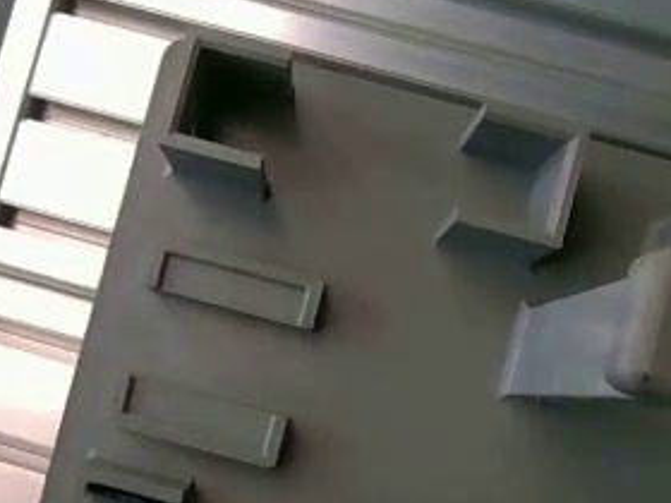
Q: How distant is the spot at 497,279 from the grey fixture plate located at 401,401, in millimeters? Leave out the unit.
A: 53
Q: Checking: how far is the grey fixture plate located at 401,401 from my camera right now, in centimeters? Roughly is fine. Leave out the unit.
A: 32
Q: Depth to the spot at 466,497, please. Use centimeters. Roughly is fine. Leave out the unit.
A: 32
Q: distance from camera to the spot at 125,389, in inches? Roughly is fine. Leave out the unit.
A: 12
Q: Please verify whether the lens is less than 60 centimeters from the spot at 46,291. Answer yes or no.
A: yes
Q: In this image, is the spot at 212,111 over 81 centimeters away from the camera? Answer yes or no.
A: no
